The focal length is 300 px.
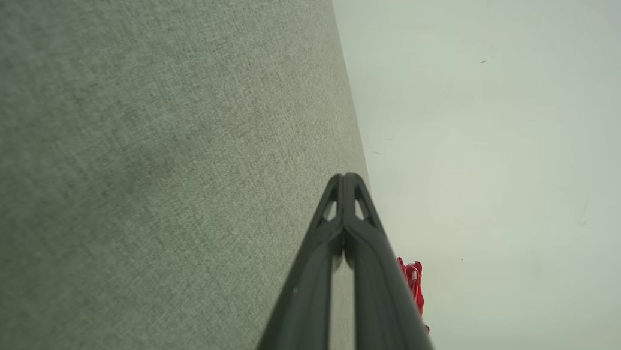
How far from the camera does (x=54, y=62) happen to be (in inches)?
3.48

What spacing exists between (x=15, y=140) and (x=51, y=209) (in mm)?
22

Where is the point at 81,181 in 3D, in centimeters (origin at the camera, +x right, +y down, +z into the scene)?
(-7.3, 0.2, 9.8)

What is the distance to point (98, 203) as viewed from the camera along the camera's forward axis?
102 mm

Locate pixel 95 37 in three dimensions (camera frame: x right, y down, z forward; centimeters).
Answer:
(-7.2, -4.6, 9.7)

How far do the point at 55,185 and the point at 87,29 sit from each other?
5.1 centimetres

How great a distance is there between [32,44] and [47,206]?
47mm

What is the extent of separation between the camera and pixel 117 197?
0.108 m

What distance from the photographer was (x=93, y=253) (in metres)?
0.101

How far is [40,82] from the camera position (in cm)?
8.6

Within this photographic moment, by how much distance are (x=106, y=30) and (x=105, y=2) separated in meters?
0.010

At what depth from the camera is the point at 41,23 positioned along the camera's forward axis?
0.275ft

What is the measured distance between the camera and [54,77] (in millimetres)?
89

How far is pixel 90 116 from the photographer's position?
0.099 m

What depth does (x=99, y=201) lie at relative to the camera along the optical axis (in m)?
0.102

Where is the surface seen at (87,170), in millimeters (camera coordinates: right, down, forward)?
(-72, -1, 99)

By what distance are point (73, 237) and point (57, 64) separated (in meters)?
0.053
